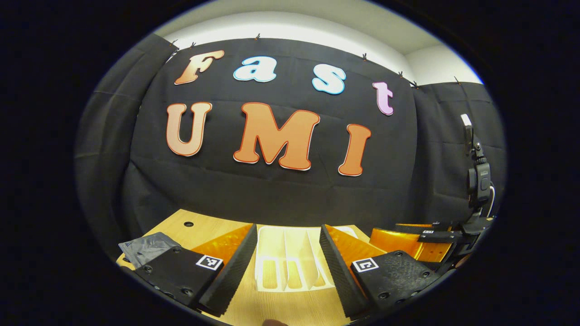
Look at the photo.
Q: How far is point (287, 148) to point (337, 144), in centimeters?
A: 26.3 centimeters
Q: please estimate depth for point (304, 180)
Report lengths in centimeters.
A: 73.7 centimeters
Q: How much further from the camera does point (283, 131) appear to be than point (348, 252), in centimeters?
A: 57.7 centimeters
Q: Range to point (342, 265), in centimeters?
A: 7.0 centimeters
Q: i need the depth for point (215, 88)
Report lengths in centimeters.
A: 57.7 centimeters
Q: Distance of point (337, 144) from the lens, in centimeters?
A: 71.3 centimeters
